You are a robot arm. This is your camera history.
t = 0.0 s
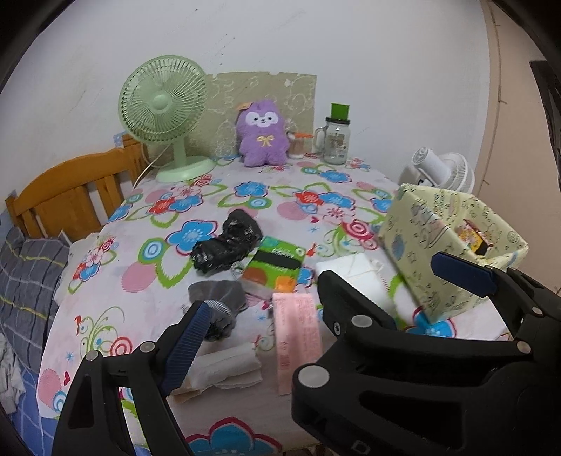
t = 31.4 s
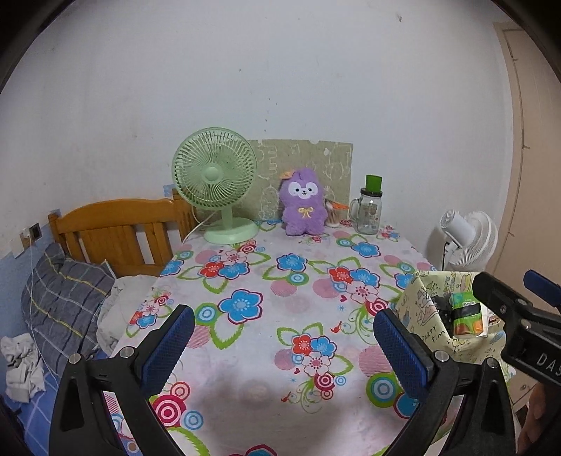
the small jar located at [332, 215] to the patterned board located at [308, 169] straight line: 18.1cm
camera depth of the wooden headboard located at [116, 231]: 73.3cm
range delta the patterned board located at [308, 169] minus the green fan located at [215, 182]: 21.5cm
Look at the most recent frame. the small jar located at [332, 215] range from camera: 71.3cm
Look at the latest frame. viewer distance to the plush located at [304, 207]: 64.8cm
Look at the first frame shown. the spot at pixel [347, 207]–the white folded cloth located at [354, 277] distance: 20.9cm
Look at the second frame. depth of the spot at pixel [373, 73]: 54.7cm
